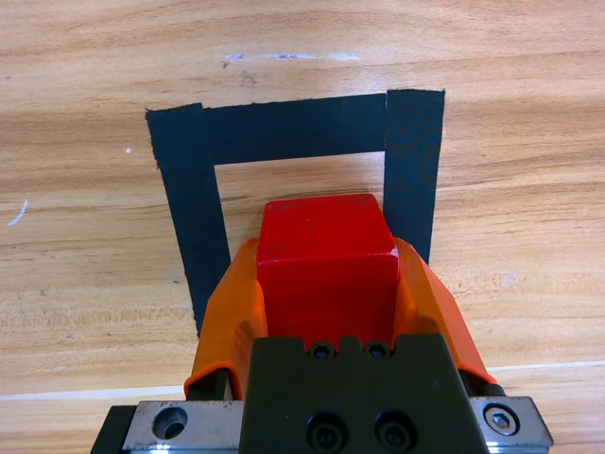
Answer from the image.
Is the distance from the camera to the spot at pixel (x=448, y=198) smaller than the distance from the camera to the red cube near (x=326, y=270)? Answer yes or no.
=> No.
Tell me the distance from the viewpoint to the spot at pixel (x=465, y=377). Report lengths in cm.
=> 8.3 cm, roughly.
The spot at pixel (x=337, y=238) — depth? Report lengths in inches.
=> About 4.3 in.
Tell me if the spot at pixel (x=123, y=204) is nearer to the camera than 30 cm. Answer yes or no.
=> Yes.
